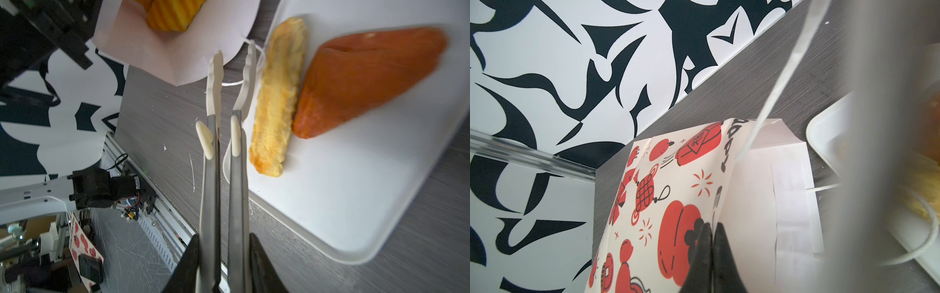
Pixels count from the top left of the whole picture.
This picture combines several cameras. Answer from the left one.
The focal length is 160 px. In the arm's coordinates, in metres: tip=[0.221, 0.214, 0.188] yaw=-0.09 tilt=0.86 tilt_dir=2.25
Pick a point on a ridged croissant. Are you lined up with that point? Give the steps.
Ridged croissant: at (172, 15)
Going straight down, the gripper lands at: (300, 197)
Gap right in the image ≈ -0.209 m
Gap up in the image ≈ 0.328 m
Image right, in the arm's axes = (cos(yaw), sin(yaw)) = (cos(-0.09), sin(-0.09)) = (0.996, -0.090)
Image up, in the arm's axes = (-sin(yaw), cos(yaw)) = (0.090, 0.996)
Move = gap right · image right + gap up · image up = -0.209 · (0.996, -0.090) + 0.328 · (0.090, 0.996) = (-0.179, 0.345) m
Goal = tip + move = (0.221, 0.214) + (-0.179, 0.345) = (0.042, 0.559) m
Length of the move = √((-0.179)² + 0.345²) = 0.389 m
Lined up (within 0.02 m)? 0.389 ≥ 0.02, so no
